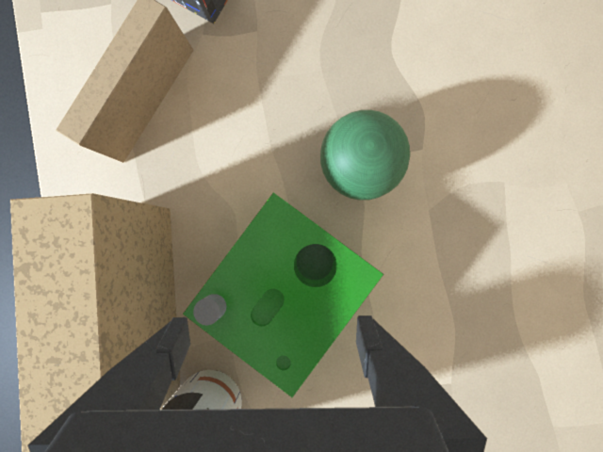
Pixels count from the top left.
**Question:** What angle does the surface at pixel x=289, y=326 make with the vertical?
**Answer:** Approx. 90°

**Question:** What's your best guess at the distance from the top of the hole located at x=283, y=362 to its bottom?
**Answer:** Approx. 4 millimetres

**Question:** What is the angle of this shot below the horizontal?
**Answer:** Approx. 88°

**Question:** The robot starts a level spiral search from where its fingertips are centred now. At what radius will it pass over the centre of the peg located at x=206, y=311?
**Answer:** Approx. 54 millimetres

